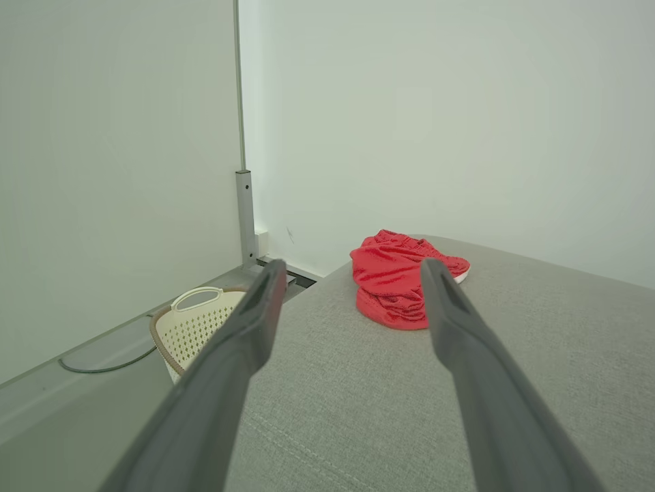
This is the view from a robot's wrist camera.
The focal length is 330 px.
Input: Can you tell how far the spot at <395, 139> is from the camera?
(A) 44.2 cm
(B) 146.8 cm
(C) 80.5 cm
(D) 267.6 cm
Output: C
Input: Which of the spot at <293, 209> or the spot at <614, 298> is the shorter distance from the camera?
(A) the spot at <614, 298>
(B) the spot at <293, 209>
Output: A
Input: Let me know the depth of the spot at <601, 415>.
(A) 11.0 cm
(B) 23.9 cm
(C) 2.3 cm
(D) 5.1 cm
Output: B
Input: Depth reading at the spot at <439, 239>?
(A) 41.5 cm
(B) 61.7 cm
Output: B
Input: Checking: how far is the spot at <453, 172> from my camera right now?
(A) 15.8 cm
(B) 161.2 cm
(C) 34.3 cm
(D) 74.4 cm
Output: D
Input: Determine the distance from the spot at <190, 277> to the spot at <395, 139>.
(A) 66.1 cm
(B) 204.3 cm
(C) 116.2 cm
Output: A
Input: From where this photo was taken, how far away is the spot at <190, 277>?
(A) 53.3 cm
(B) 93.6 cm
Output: B
